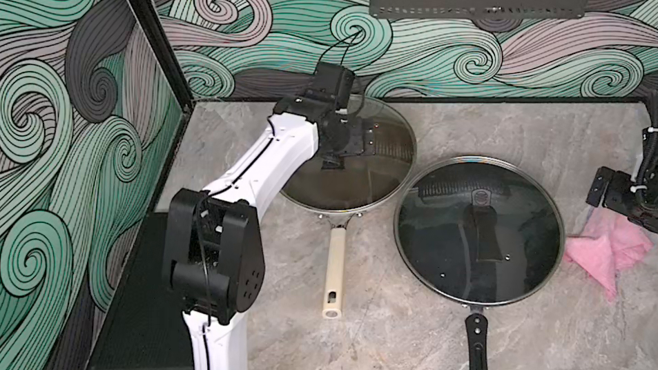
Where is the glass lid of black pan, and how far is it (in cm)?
(478, 232), 106.2 cm
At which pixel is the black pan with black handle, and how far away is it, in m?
(478, 234), 1.062 m
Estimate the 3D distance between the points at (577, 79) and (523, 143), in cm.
23.0
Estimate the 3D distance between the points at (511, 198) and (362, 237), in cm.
34.4
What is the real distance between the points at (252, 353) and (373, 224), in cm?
31.8
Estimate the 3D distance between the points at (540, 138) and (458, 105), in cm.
21.3
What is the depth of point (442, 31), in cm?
112.7
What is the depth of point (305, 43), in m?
1.163
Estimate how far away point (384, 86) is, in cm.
125.3
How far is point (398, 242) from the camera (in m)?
0.890
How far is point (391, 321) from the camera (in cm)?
88.7
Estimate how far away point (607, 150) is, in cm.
114.7
